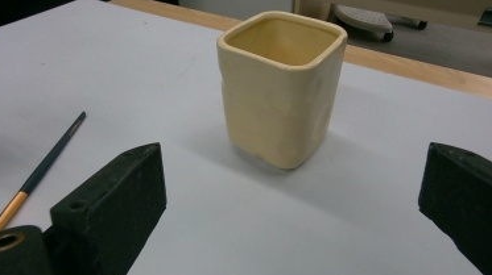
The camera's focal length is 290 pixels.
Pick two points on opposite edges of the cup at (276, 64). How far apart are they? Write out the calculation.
Actual size ~ 12.6 cm
Edge pixels: (257, 155), (288, 14)
Size in pixels = sqrt((288 - 257)**2 + (155 - 14)**2) = 144 px
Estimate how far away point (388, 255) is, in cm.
20.4
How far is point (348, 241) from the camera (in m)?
0.212
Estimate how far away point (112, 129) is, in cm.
30.0
